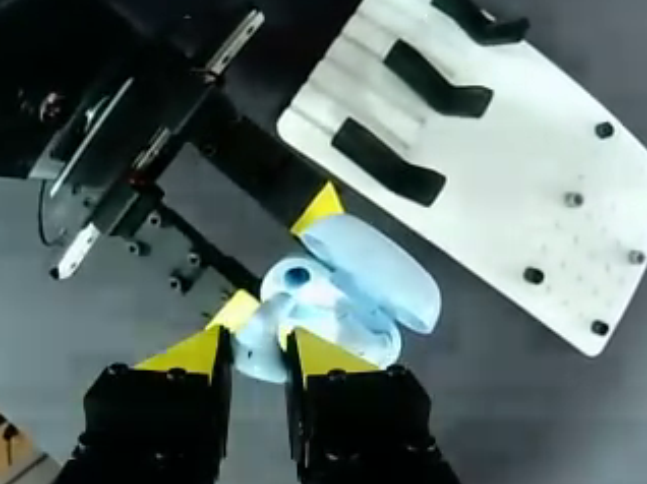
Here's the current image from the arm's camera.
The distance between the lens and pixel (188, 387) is 0.097 m.
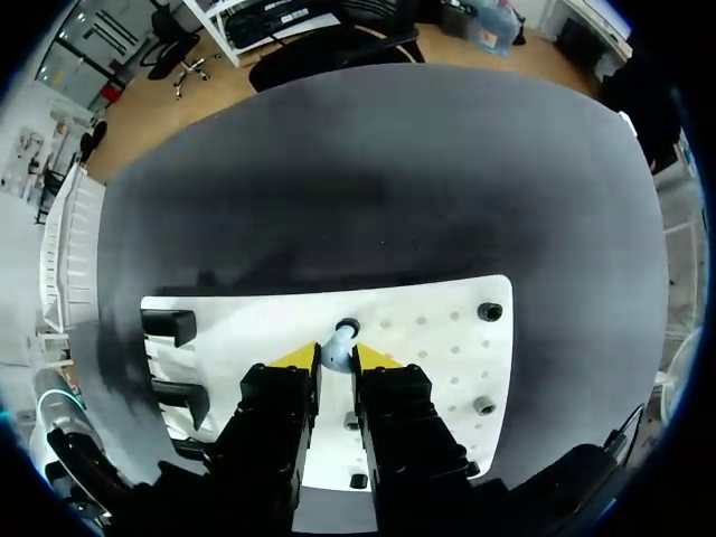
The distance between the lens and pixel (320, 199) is 0.148 m.
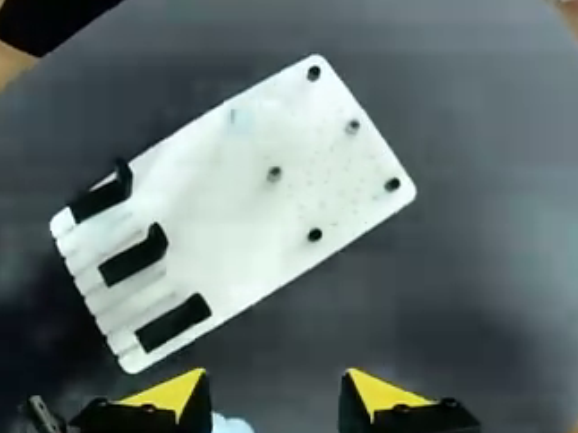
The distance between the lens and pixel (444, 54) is 0.351 m.
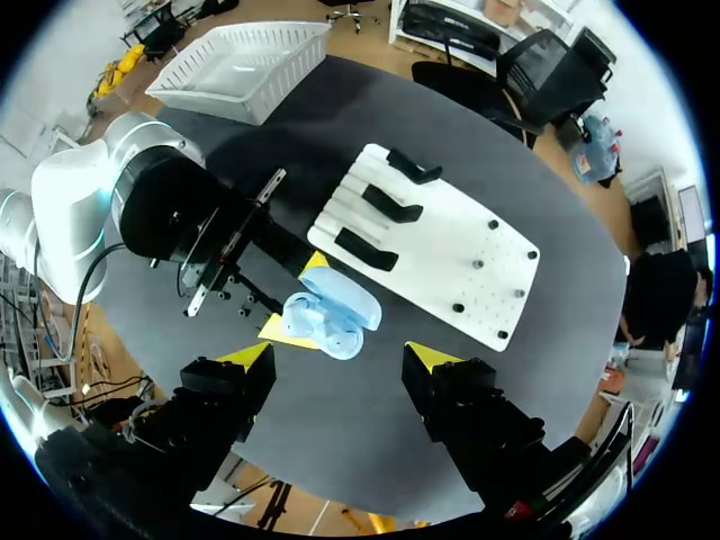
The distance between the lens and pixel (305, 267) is 0.140 m.
